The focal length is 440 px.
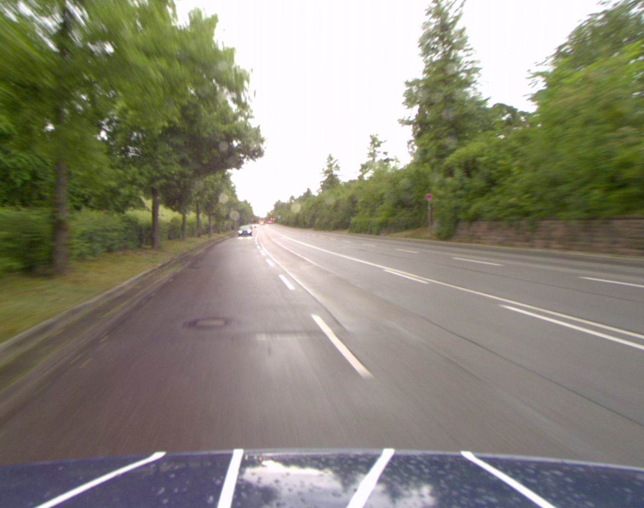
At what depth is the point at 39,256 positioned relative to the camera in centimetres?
844

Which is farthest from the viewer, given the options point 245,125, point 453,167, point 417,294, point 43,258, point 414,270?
point 453,167

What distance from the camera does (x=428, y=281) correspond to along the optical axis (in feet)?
41.4

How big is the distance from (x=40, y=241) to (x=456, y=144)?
95.5ft

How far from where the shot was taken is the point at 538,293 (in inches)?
412

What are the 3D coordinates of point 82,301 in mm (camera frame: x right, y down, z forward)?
(-4316, 873, 7357)

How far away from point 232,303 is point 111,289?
2.64m

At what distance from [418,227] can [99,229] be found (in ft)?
85.5

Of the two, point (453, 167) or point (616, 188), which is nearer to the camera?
point (616, 188)

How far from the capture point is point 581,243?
1746 centimetres

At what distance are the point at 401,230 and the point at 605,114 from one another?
58.6ft

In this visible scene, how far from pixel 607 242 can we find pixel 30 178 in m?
20.6

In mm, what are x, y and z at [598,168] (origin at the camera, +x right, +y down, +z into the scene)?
(8969, -2948, 16843)

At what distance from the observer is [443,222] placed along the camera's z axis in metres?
27.2

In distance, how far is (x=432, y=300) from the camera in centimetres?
986

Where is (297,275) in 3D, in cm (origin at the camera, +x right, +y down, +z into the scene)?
(-91, 67, 1409)

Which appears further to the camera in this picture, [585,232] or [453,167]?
[453,167]

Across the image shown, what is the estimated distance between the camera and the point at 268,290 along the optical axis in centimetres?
1127

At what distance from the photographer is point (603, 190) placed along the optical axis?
1665 centimetres

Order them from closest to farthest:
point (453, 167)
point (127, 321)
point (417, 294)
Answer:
point (127, 321) < point (417, 294) < point (453, 167)

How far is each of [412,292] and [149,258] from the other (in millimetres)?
9575

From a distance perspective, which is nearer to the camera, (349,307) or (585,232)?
(349,307)

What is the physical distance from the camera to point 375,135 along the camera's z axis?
2105 inches
